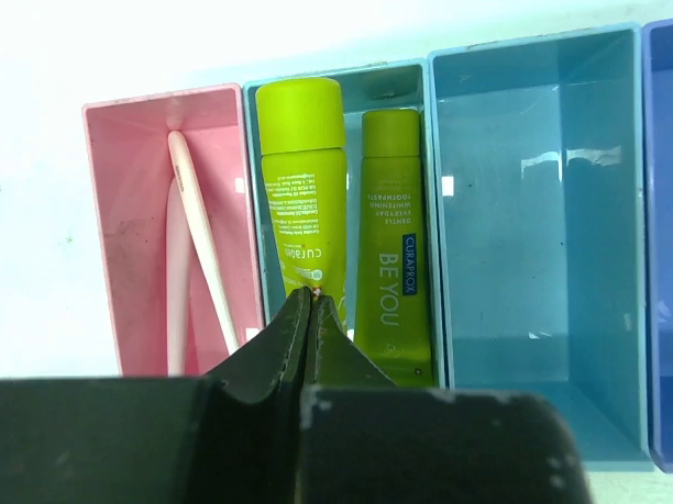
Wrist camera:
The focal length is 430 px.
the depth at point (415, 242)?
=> Looks like 215 mm.
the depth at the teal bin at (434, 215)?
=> Looks like 167 mm.
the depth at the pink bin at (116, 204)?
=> Looks like 199 mm.
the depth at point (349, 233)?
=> Looks like 244 mm.
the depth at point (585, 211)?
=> Looks like 201 mm.
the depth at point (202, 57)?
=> Looks like 247 mm.
